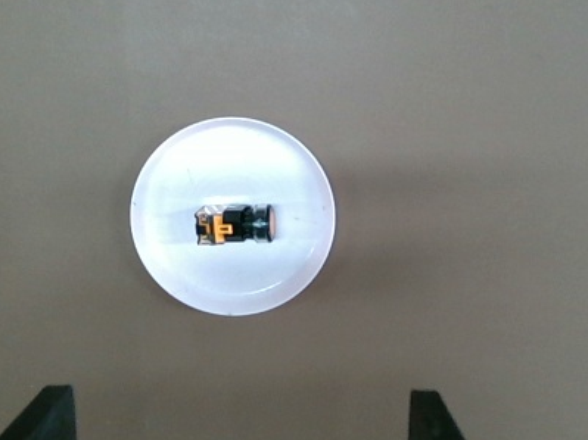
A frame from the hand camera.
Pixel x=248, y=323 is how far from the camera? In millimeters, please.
Around 559 mm

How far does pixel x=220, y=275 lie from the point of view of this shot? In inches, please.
Around 21.4 in

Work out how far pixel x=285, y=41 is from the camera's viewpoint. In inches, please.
Around 19.7 in

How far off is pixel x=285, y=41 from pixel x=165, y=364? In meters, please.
Around 0.329 m

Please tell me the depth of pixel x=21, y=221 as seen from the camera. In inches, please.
Around 20.7 in

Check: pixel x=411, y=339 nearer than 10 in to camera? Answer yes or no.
No

